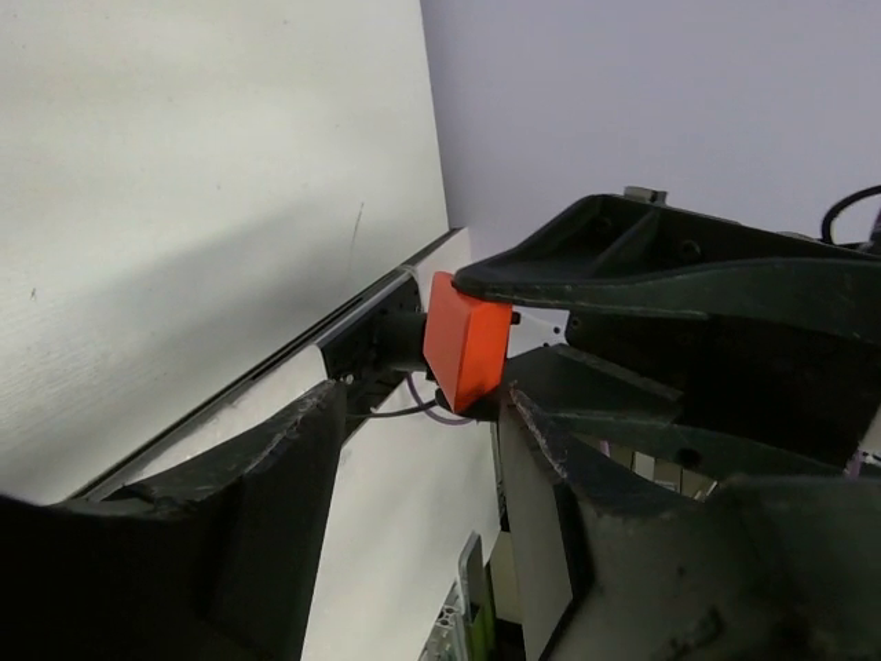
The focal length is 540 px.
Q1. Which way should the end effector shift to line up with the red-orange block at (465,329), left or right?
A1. right

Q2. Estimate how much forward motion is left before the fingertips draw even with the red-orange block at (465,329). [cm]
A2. 0.8

